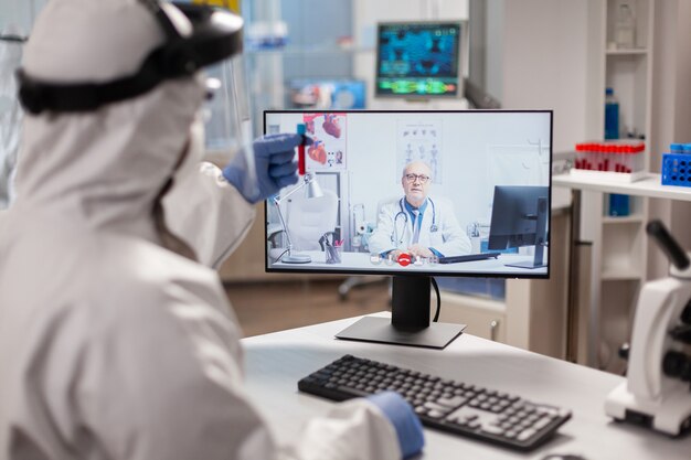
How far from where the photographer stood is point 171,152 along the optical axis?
103cm

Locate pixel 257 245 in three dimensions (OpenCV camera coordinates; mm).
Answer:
(-467, 82, 4590)

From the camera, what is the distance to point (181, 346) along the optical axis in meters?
0.90

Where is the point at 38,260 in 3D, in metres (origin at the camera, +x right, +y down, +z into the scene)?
(-0.35, 0.04, 0.98)

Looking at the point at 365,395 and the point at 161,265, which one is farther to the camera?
the point at 365,395

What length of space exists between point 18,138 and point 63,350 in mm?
1765

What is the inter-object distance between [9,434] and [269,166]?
36.0 inches

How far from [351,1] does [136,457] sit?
462cm

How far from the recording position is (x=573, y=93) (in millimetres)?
3338

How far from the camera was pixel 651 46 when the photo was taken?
10.5 ft

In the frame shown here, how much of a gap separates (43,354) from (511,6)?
2.66m

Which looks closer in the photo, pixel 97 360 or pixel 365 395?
pixel 97 360

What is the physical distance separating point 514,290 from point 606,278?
51cm

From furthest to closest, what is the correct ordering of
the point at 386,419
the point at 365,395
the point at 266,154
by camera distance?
the point at 266,154 > the point at 365,395 > the point at 386,419

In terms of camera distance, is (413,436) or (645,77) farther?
(645,77)

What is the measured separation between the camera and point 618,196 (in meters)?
3.26

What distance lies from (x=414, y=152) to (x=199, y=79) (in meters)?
0.76

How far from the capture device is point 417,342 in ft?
5.78

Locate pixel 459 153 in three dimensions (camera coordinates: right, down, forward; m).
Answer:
(0.23, -0.15, 1.73)

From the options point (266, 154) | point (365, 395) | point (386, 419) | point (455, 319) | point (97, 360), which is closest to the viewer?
point (97, 360)

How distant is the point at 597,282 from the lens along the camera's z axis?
331 centimetres

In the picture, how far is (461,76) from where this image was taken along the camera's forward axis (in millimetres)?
3215

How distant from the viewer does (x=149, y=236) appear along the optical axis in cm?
106
